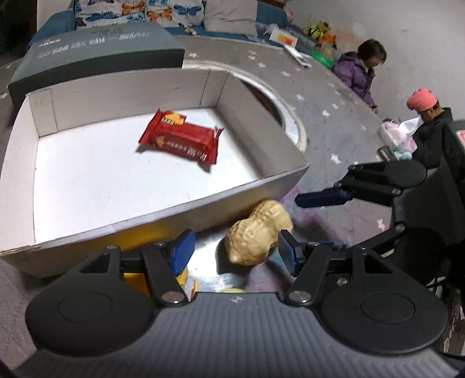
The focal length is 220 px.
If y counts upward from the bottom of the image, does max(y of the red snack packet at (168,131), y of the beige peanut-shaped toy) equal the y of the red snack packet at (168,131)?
Yes
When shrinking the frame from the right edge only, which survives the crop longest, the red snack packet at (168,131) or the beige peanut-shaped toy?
The red snack packet
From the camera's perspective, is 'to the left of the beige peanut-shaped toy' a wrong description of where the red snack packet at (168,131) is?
No
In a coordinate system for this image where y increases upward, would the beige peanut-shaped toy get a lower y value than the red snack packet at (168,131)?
Yes
